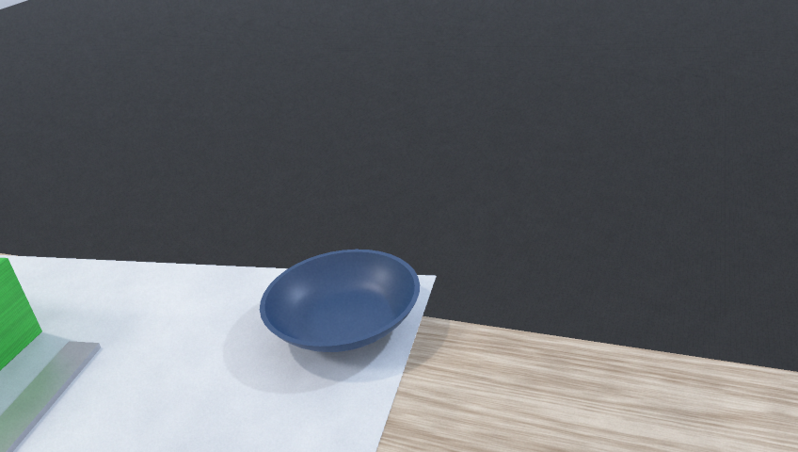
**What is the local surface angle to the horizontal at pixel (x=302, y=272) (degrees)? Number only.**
57

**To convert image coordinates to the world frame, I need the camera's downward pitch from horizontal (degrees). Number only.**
30

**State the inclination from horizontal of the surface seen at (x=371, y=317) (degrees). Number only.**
0

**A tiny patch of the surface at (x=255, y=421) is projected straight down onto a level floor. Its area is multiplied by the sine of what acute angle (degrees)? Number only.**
90

